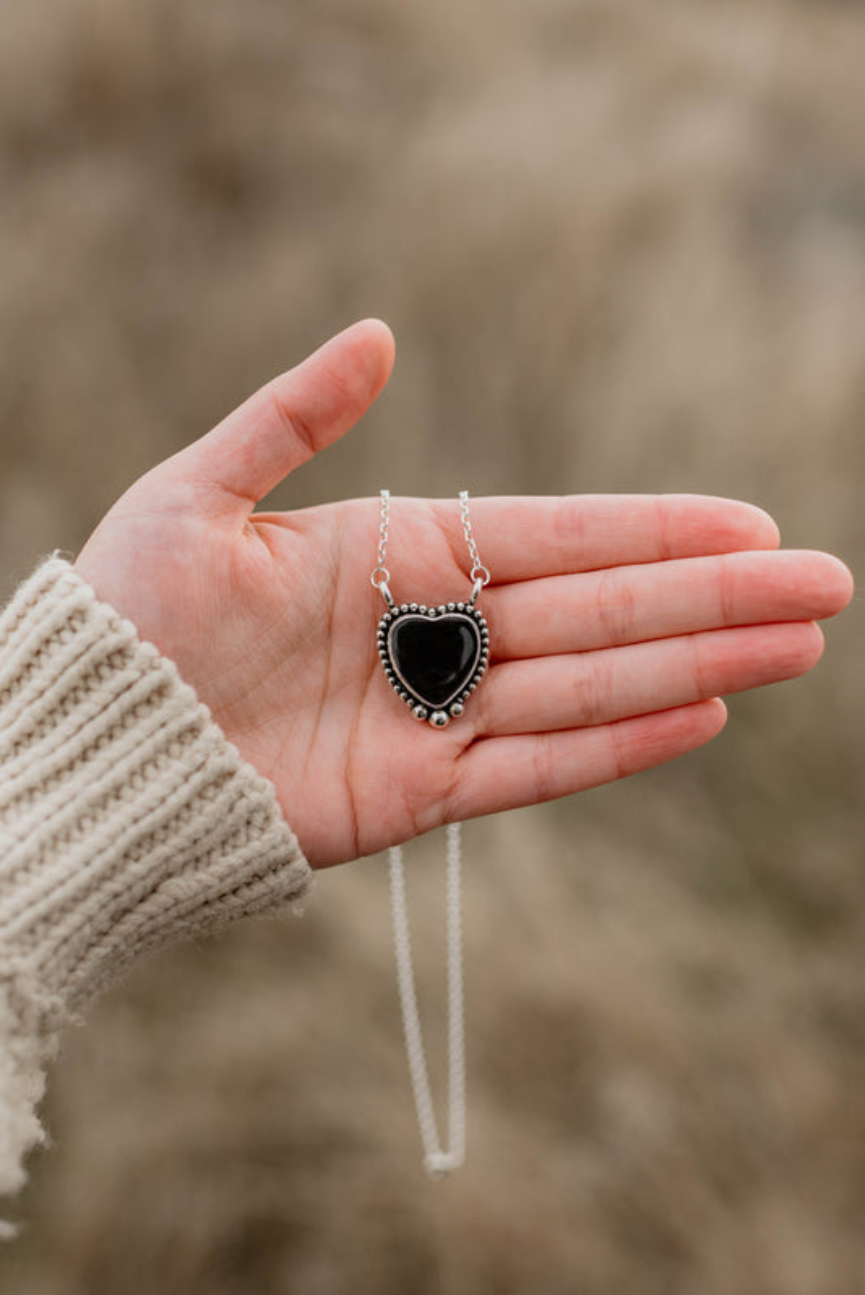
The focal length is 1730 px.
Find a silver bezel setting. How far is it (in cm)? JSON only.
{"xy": [404, 687], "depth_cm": 40.4}
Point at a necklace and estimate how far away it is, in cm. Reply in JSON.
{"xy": [434, 695], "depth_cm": 40.3}
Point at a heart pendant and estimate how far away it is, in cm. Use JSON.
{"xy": [434, 656], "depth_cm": 40.0}
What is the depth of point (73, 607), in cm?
38.2
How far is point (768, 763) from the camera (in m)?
0.518
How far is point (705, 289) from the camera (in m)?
0.522
